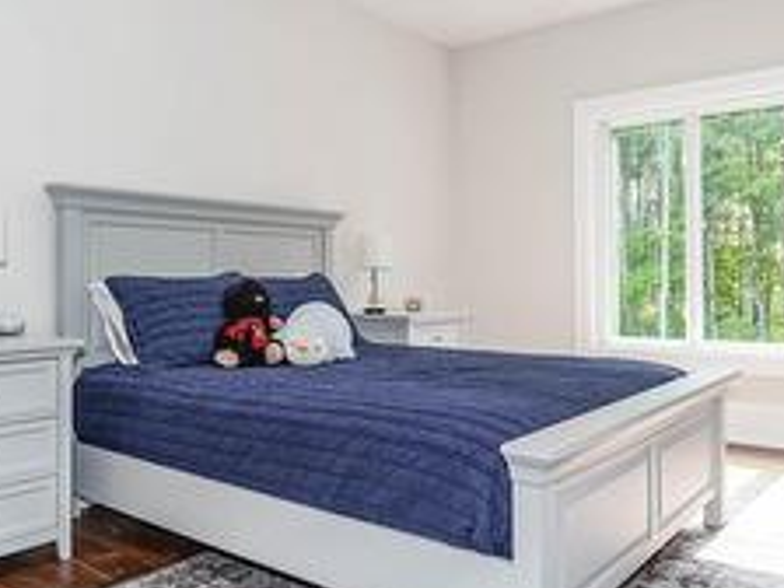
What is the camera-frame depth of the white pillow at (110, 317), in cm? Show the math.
Opposite edges: (97, 280), (128, 366)
Real span across the line of sight ≈ 38.1 cm
Span in pixels = √((128 − 97)² + (366 − 280)²) = 91 px
Focal length ≈ 750 px
Distance = focal length × real span ÷ span in pixels = 750 × 38.1 ÷ 91 = 314.0 cm
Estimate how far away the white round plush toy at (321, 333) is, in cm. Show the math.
Opposite edges: (278, 333), (354, 333)
Real span across the line of sight ≈ 34.0 cm
Span in pixels = 354 − 278 = 76 px
Distance = focal length × real span ÷ span in pixels = 750 × 34.0 ÷ 76 = 335.5 cm
